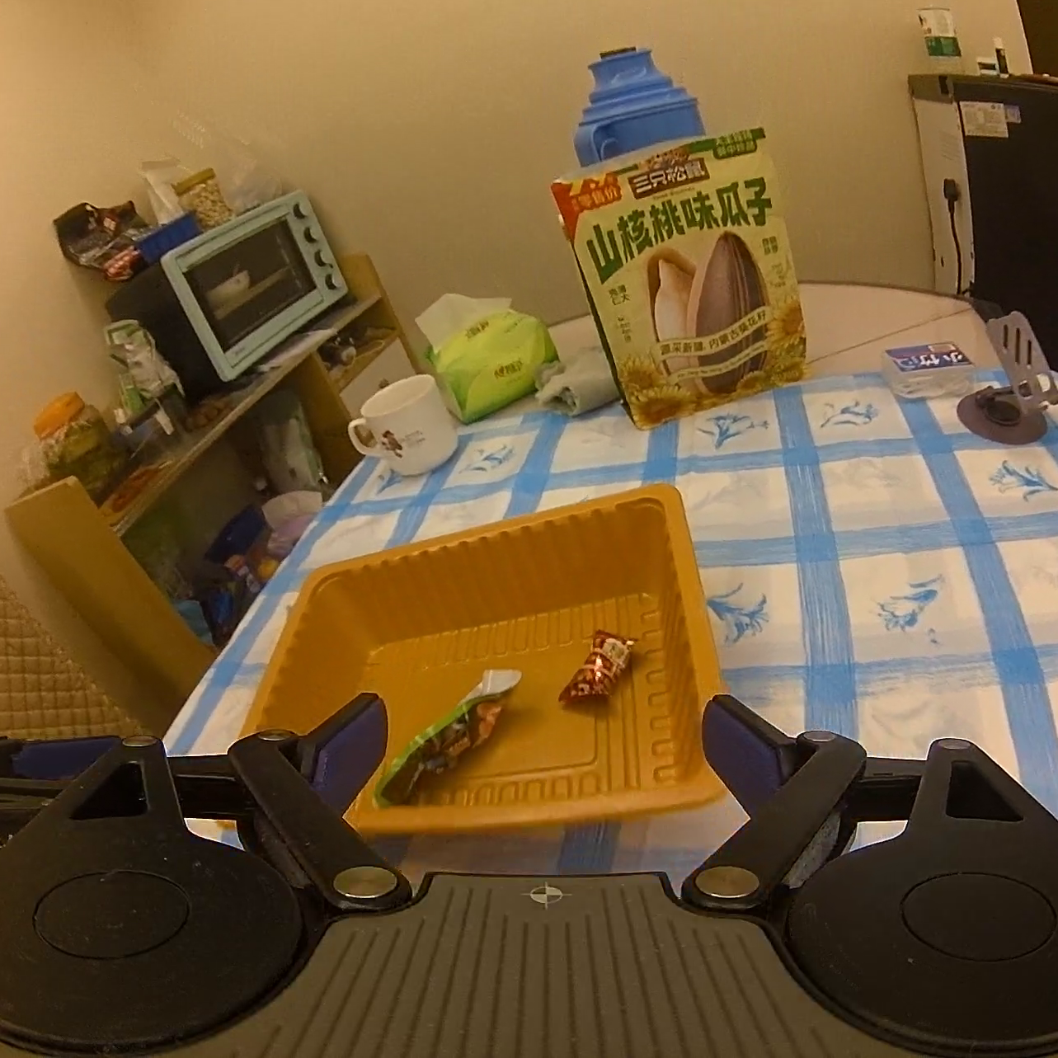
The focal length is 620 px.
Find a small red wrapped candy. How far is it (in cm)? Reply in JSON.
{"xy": [597, 667], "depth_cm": 35.3}
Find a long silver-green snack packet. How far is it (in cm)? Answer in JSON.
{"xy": [449, 745], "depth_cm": 33.8}
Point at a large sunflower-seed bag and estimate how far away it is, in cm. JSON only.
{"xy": [692, 284], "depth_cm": 48.8}
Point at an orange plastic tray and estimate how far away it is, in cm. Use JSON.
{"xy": [465, 556], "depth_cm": 41.4}
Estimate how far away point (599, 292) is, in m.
0.479
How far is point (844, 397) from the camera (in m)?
0.513
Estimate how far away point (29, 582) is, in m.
0.887
